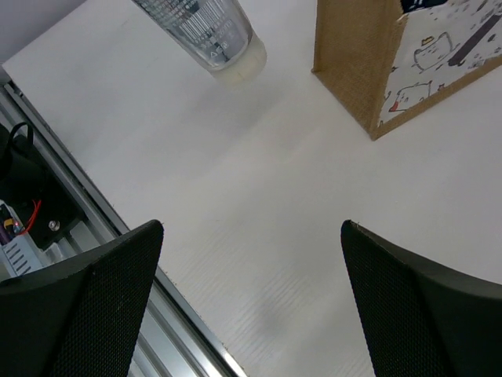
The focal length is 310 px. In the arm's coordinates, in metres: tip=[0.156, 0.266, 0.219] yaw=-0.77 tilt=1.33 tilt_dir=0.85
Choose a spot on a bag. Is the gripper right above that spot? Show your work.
Bag: at (389, 63)
Going straight down, the gripper lands at: (291, 284)
Error right in the image ≈ 0.112 m
Error up in the image ≈ 0.180 m
Image right, in the arm's axes = (cos(yaw), sin(yaw)) = (cos(-0.77), sin(-0.77)) = (0.718, -0.696)
Image up, in the arm's axes = (-sin(yaw), cos(yaw)) = (0.696, 0.718)
Move = error right · image right + error up · image up = 0.112 · (0.718, -0.696) + 0.180 · (0.696, 0.718) = (0.206, 0.051) m
Target = tip + move = (0.156, 0.266) + (0.206, 0.051) = (0.362, 0.317) m
Distance to move = √(0.206² + 0.051²) = 0.212 m
Lined up (within 0.02 m)? 0.212 ≥ 0.02, so no
